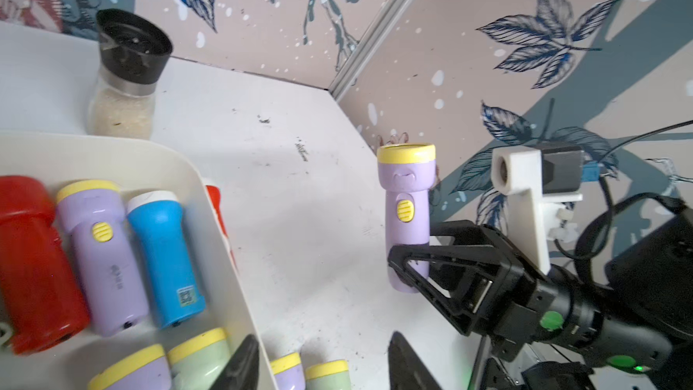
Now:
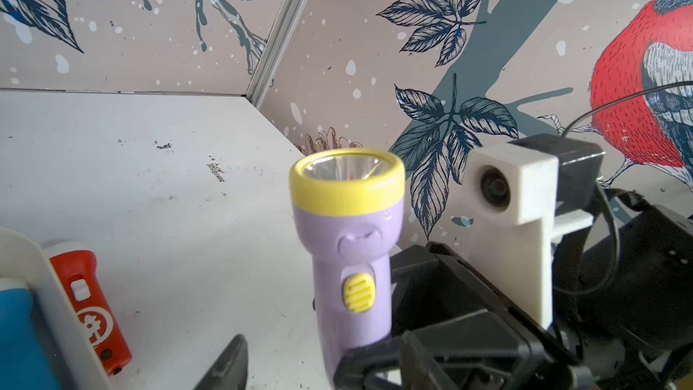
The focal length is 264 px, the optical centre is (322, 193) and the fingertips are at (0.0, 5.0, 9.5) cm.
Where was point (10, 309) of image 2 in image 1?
[173, 215]
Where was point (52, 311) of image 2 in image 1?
[196, 225]
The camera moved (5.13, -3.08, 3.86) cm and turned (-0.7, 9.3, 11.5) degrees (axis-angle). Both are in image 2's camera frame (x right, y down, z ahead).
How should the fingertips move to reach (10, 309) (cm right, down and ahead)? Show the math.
Same point in image 1: (173, 215)
Lens distortion: small
Without the rotation = (173, 215) rotated by (0.7, -9.3, -11.5) degrees = (119, 251)
Parallax in x = 119 − 10 = 109 px
Pixels from centre = 119 − 322 = -203 px
Depth = (focal length × move right − pixels from centre × move ahead) ÷ parallax = (264 × 5.13 − (-203) × 3.86) ÷ 109 = (1354.32 − (-783.58)) ÷ 109 = 2137.9 ÷ 109 = 19.6 cm
Right of the camera ≈ -23.3 cm
Down from the camera ≈ 8.1 cm
Offset = (right, down, depth) − fingertips = (-23.3, 8.1, 19.6) − (0.0, 5.0, 9.5) = (-23.3, 3.1, 10.1) cm
Between the fingers? no
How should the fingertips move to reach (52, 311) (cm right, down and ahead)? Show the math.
Same point in image 1: (196, 225)
Lens distortion: small
Without the rotation = (196, 225) rotated by (0.7, -9.3, -11.5) degrees = (149, 256)
Parallax in x = 149 − 52 = 97 px
Pixels from centre = 149 − 322 = -173 px
Depth = (focal length × move right − pixels from centre × move ahead) ÷ parallax = (264 × 5.13 − (-173) × 3.86) ÷ 97 = (1354.32 − (-667.78)) ÷ 97 = 2022.1 ÷ 97 = 20.8 cm
Right of the camera ≈ -21.4 cm
Down from the camera ≈ 8.7 cm
Offset = (right, down, depth) − fingertips = (-21.4, 8.7, 20.8) − (0.0, 5.0, 9.5) = (-21.4, 3.7, 11.3) cm
Between the fingers? no
